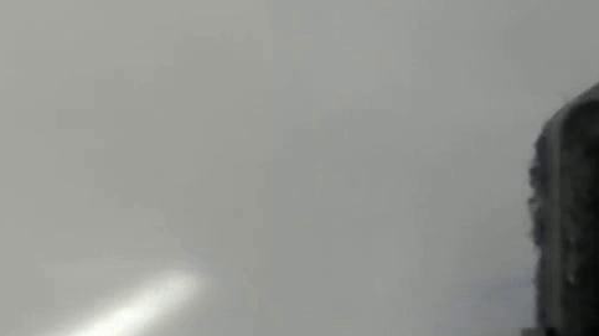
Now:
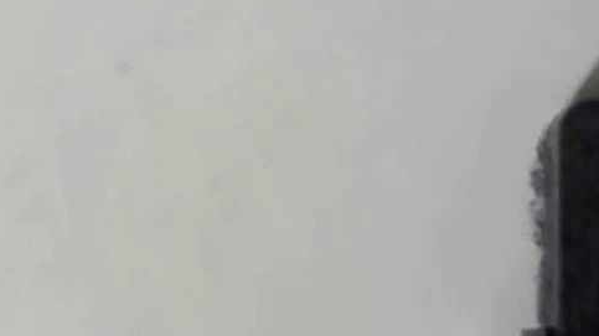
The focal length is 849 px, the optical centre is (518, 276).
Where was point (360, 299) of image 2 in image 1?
out of view
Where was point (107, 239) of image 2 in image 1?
out of view
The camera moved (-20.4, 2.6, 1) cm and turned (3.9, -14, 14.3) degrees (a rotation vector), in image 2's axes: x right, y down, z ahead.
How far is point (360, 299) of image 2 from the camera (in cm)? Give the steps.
In image 1: out of view, so can't triangulate
Estimated depth ≈ 18.9 cm
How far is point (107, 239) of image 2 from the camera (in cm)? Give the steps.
In image 1: out of view, so can't triangulate
Estimated depth ≈ 19.0 cm
